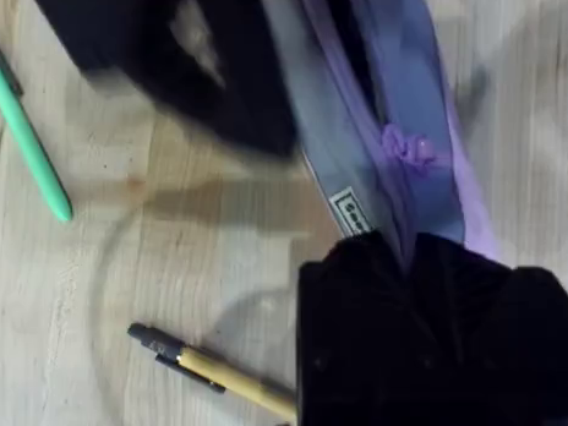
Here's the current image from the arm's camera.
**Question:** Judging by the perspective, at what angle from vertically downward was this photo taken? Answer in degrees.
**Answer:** About 5 degrees

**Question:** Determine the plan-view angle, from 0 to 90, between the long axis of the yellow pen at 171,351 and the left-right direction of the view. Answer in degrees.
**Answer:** About 27 degrees

